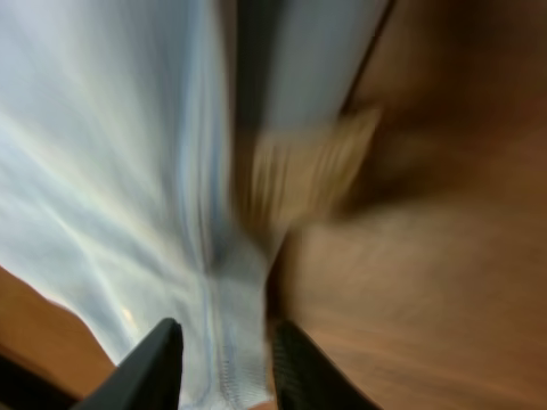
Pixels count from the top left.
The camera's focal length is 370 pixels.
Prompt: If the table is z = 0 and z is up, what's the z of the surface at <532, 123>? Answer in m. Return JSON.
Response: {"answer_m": 0.000}

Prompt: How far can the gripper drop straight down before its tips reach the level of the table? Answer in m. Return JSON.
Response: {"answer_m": 0.037}

